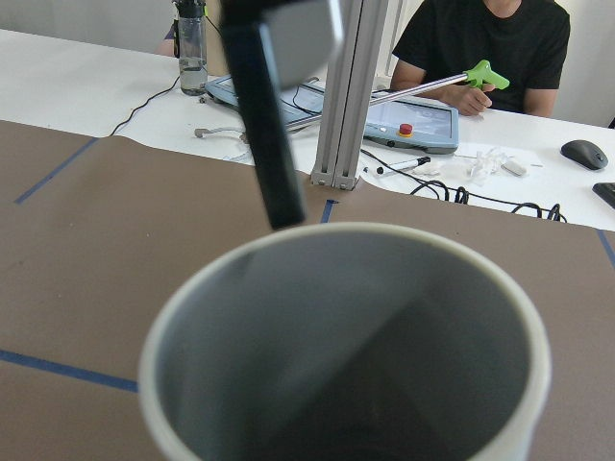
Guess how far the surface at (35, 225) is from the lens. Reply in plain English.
54.8 cm or so.

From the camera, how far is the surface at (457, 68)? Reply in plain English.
It's about 134.8 cm away.

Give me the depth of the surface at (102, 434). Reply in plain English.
It's 36.0 cm away.

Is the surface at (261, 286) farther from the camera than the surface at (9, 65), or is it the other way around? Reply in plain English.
The surface at (9, 65), it's more distant.

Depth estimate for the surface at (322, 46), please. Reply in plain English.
The camera is 15.3 cm from the surface at (322, 46).

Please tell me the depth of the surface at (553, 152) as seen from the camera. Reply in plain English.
I'd estimate 108.2 cm.

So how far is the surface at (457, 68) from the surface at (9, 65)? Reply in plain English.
Around 126.3 cm.

